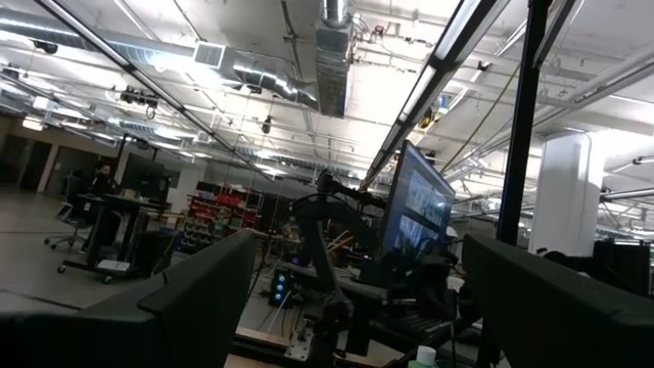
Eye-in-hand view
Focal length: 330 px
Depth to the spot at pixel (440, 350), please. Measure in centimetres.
The camera is 73cm from the spot at pixel (440, 350).

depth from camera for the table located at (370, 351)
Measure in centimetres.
Roughly 69cm from the viewpoint.

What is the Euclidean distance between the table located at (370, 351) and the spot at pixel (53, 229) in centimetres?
I'd say 451cm.

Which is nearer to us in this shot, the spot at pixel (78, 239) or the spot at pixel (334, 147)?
the spot at pixel (78, 239)

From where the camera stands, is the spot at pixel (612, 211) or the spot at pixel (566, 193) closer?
The spot at pixel (566, 193), I think.

